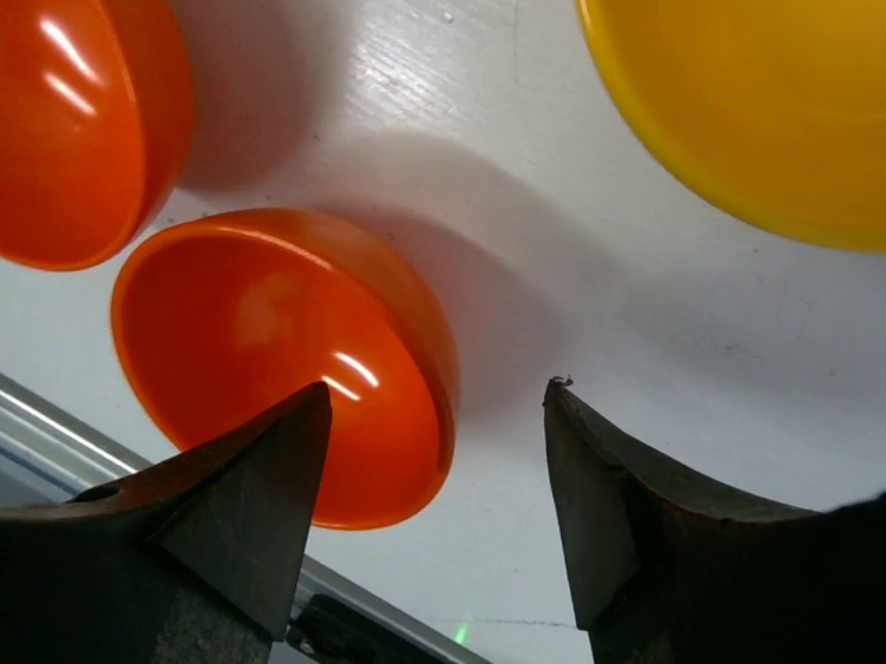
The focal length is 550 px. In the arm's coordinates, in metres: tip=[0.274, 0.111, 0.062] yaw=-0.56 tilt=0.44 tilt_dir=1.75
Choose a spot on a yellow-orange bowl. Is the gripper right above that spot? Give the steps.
Yellow-orange bowl: pixel (755, 104)
Going straight down, the gripper lands at: (443, 381)
Gap right in the image ~ 0.064 m
Gap up in the image ~ 0.075 m
Image right, in the arm's axes = (cos(yaw), sin(yaw)) = (cos(-0.56), sin(-0.56)) = (0.847, -0.531)
Image up, in the arm's axes = (-sin(yaw), cos(yaw)) = (0.531, 0.847)
Move = gap right * image right + gap up * image up = 0.064 * (0.847, -0.531) + 0.075 * (0.531, 0.847) = (0.094, 0.030) m
Goal = tip + move = (0.274, 0.111) + (0.094, 0.030) = (0.368, 0.141) m
Length of the move = sqrt(0.094**2 + 0.030**2) = 0.099 m
Lined up (within 0.02 m)? 0.099 >= 0.02, so no
